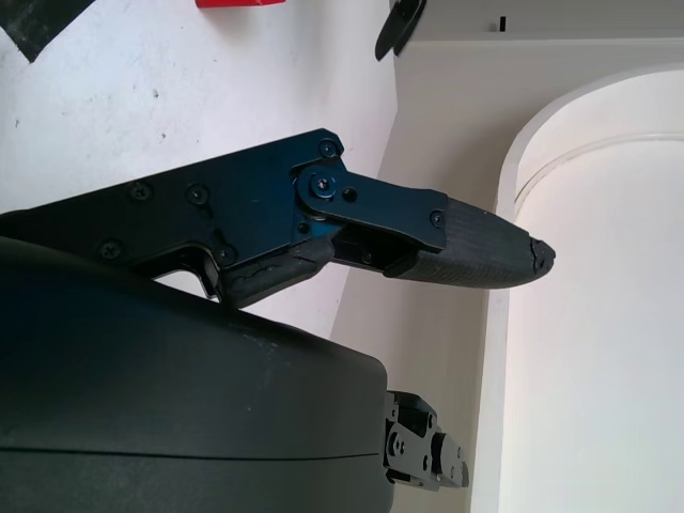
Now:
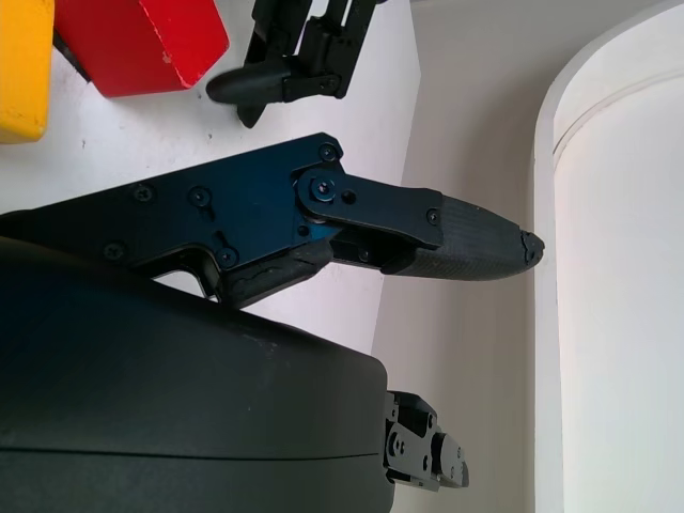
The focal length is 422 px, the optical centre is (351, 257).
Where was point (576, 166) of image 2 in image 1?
[537, 212]
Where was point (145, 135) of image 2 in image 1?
[93, 125]
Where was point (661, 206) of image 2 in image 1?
[611, 258]
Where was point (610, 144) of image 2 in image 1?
[570, 195]
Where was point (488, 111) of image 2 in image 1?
[459, 152]
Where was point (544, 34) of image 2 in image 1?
[516, 87]
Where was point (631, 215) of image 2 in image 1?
[584, 263]
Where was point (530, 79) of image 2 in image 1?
[501, 127]
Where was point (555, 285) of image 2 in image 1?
[507, 324]
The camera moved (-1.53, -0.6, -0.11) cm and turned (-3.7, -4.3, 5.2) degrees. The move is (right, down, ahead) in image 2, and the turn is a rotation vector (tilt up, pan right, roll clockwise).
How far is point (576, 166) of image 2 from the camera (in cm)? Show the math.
Match in image 1: (537, 212)
Lens distortion: small
Corrected for the turn = (537, 212) rotated by (3.7, 4.3, -5.2) degrees = (572, 163)
Disparity in x = 572 - 576 = -4 px, too small to triangulate
Estimated depth ≈ 122.7 cm
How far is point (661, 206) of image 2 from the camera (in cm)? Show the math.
Match in image 1: (611, 258)
Lens distortion: small
Corrected for the turn = (611, 258) rotated by (3.7, 4.3, -5.2) degrees = (656, 204)
Disparity in x = 656 - 661 = -5 px, too small to triangulate
Estimated depth ≈ 104.4 cm
